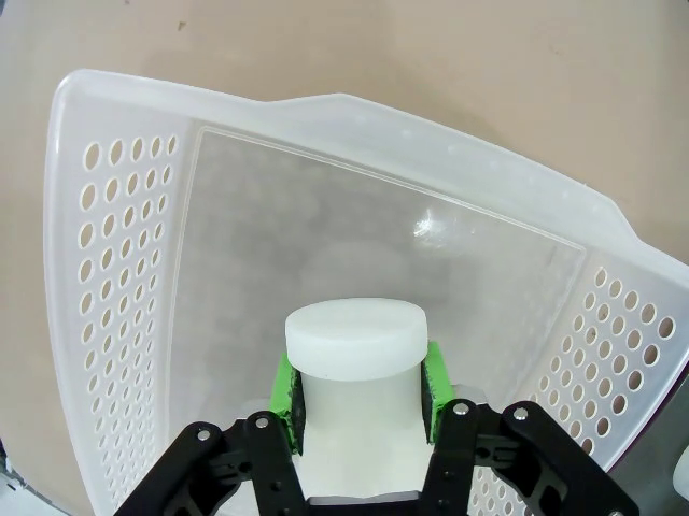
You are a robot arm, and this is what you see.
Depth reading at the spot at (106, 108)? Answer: Maybe 8.6 centimetres.
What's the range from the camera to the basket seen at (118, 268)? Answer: Close to 13.0 centimetres.
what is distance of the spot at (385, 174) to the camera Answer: That's 15.0 centimetres.
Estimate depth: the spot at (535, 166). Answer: Somewhere near 7.5 centimetres.
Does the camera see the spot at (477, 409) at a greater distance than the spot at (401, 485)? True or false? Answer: false
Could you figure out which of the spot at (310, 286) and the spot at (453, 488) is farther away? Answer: The farther one is the spot at (310, 286).
